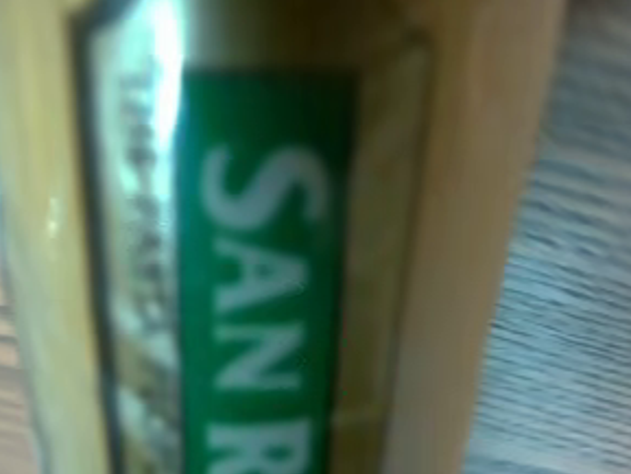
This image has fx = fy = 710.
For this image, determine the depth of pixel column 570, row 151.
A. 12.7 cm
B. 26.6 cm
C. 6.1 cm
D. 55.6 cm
A. 12.7 cm
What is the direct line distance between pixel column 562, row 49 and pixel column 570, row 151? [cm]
1.8 cm
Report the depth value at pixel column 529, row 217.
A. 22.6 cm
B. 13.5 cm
B. 13.5 cm
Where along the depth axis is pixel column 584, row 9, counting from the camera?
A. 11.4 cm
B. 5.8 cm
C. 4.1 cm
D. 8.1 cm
A. 11.4 cm
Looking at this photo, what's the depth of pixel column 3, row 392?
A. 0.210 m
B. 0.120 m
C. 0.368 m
A. 0.210 m
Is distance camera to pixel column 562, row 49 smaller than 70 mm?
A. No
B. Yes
A. No
